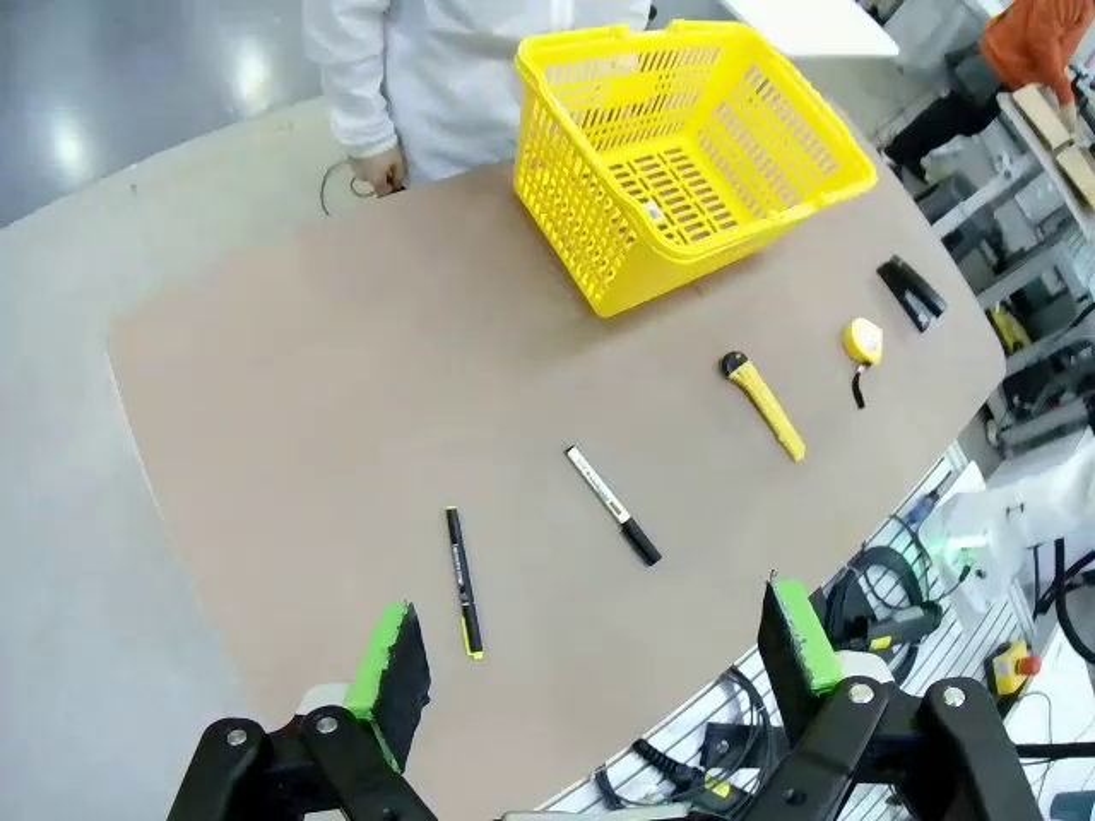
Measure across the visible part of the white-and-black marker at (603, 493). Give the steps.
Real size ≈ 13.7 cm
Opposite edges: (569, 447), (655, 562)
Size in the image = √((655 − 569)² + (562 − 447)²) = 144 px
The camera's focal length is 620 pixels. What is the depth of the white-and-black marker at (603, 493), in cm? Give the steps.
Distance = focal length × real size / size in the image = 620 × 13.7 / 144 = 59.0 cm
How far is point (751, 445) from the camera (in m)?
0.65
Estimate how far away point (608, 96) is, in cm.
61.2
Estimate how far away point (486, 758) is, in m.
0.48
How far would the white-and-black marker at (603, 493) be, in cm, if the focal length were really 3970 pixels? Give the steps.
Distance = focal length × real size / size in the image = 3970 × 13.7 / 144 = 377.7 cm
